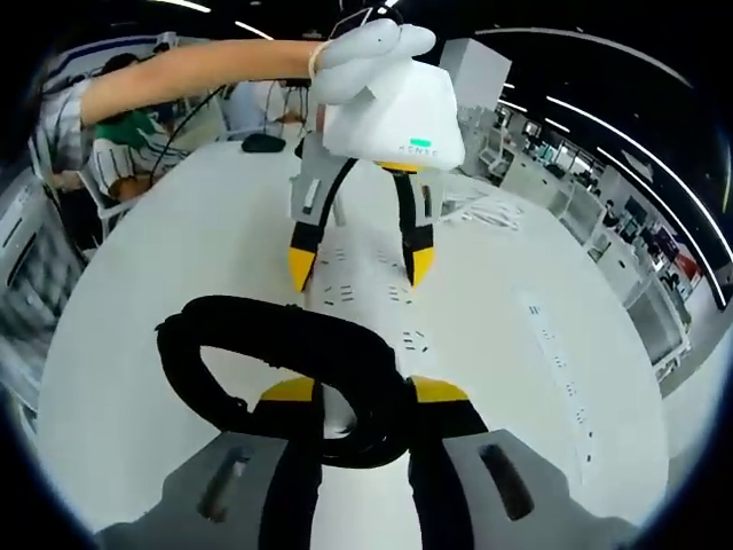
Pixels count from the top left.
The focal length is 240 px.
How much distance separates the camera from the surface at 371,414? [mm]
76

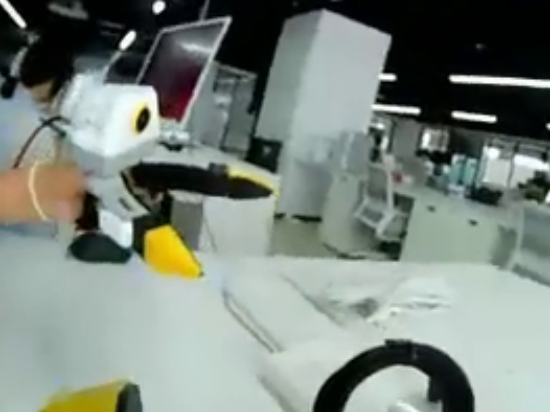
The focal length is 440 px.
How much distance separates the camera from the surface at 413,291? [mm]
650

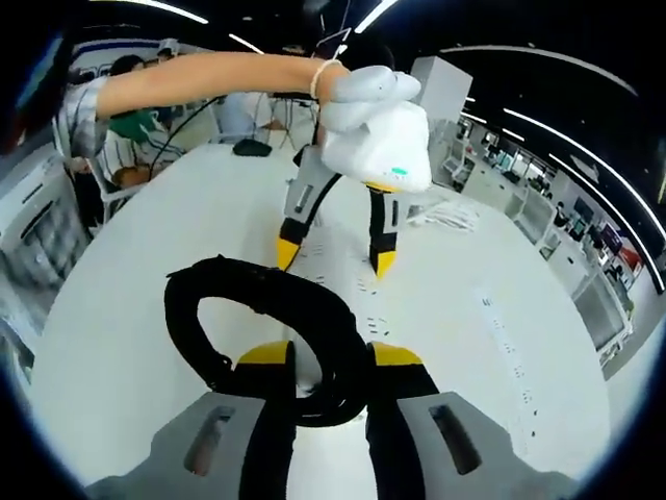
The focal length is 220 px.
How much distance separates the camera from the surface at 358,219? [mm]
362

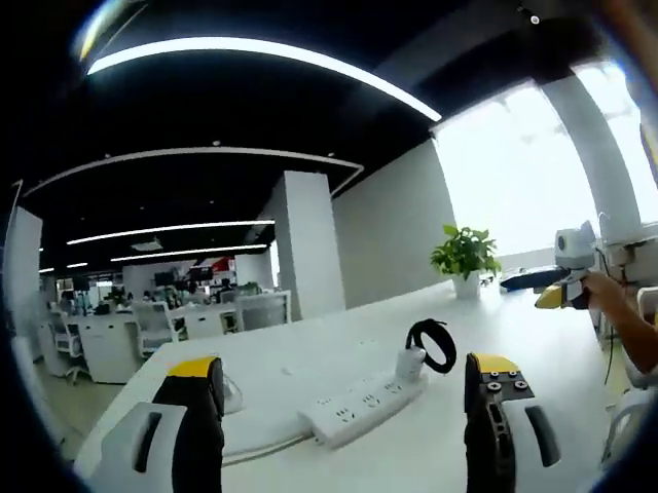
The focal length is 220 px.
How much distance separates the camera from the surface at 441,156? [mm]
2270

